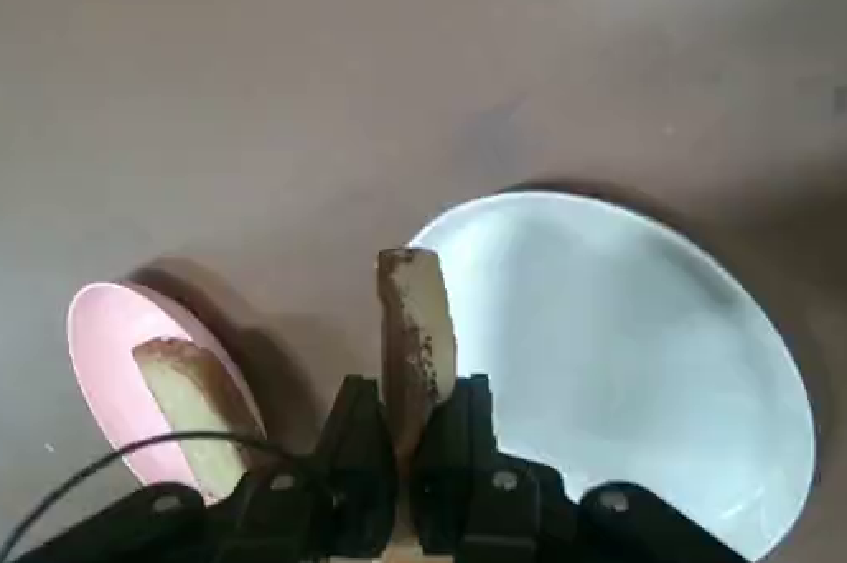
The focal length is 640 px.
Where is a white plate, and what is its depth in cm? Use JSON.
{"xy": [650, 369], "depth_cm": 25.7}
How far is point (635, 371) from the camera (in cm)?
26.1
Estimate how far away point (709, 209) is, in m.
0.23
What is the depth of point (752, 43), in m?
0.20
